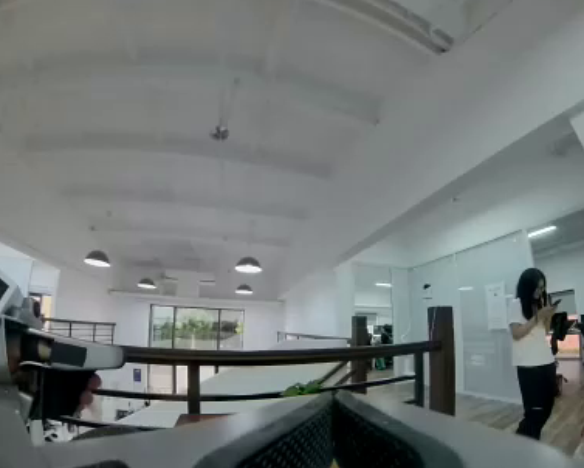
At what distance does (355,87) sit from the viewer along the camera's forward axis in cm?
239.8

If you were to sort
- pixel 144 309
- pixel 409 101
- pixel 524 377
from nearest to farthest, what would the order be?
pixel 524 377 → pixel 409 101 → pixel 144 309

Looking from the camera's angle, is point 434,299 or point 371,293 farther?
point 371,293

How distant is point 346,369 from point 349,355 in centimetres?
161.8

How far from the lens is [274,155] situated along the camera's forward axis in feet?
11.71

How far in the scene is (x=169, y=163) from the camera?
3.64 m

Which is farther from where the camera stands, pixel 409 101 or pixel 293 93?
pixel 293 93

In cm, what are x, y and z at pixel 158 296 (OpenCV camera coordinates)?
(-395.9, 168.8, 646.7)

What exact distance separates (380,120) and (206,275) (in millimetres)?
6056

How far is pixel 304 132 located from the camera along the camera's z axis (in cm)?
311.1

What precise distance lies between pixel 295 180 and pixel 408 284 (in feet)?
9.54

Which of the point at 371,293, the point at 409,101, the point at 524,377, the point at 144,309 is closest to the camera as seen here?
the point at 524,377

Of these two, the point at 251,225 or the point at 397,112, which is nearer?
the point at 397,112

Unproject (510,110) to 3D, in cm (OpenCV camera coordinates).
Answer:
(125.3, -82.9, 100.3)

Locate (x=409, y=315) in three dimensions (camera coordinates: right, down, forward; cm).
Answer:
(222.4, 151.8, 388.3)

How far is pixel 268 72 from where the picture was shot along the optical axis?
2340 mm

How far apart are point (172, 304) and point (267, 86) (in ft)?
20.74

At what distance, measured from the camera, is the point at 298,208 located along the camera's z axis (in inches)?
189.11

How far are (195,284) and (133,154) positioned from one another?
13.776 feet

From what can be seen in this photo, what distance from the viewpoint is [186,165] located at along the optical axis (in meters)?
3.69

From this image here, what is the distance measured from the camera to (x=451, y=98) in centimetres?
152.1

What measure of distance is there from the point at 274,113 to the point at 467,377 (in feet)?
14.95

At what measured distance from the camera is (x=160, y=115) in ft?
9.31
